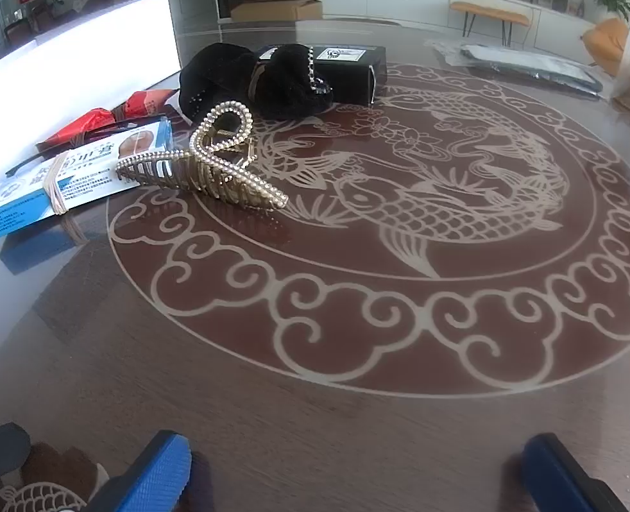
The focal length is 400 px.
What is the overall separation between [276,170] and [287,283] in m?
0.086

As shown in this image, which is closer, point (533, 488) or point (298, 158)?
point (533, 488)

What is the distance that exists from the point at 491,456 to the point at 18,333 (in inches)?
8.36

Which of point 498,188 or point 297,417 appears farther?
point 498,188

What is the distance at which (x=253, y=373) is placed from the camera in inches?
5.13

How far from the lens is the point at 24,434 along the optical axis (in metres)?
0.107

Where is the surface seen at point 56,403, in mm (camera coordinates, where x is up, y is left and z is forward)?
(-53, 106, 126)

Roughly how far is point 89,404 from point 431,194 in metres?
0.183

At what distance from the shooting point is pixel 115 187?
21.8cm

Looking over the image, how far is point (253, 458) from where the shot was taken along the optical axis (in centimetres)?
10.9

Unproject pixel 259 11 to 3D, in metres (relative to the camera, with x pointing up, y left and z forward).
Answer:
(1.875, 0.457, 2.571)

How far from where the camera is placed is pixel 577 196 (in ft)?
0.635

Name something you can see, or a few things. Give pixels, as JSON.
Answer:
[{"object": "dark round glass-topped table", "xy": [475, 426]}]

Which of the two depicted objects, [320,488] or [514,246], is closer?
[320,488]

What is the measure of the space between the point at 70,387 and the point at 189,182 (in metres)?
0.120

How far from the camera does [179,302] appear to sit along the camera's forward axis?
0.156 meters

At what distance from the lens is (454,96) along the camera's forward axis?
29.4cm

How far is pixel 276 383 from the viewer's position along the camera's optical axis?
0.416 feet
